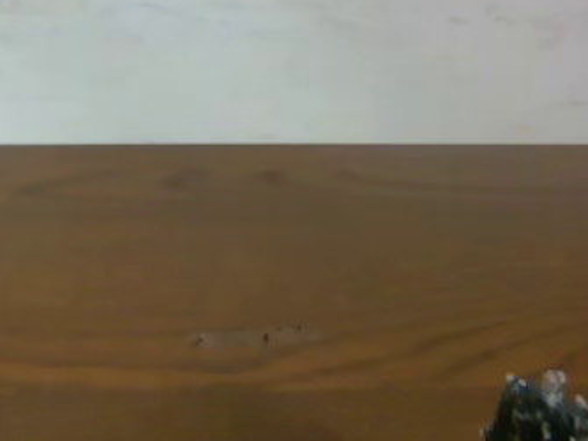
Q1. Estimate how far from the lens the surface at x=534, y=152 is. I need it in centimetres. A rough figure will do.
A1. Maybe 67 centimetres.

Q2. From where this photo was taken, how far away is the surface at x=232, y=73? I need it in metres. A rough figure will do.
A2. Depth: 0.58 metres.

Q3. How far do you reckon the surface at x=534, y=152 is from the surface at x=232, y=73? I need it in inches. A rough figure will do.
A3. I'd say 13 inches.

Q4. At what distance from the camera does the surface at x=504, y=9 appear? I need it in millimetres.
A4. 605 millimetres, roughly.

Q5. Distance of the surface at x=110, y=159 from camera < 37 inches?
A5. Yes.

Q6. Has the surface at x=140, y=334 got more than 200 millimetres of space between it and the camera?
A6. Yes.

